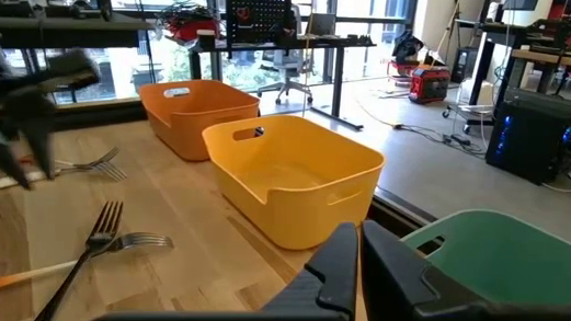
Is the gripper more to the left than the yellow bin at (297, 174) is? no
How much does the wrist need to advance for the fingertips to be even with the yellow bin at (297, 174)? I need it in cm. 37.1 cm
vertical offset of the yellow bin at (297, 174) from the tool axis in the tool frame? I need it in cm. down by 11.8 cm
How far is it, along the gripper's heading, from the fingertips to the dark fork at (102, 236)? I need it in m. 0.211 m
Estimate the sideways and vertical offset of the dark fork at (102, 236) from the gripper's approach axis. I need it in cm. left by 23.2 cm / down by 12.4 cm
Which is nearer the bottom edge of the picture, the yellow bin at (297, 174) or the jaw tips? the jaw tips
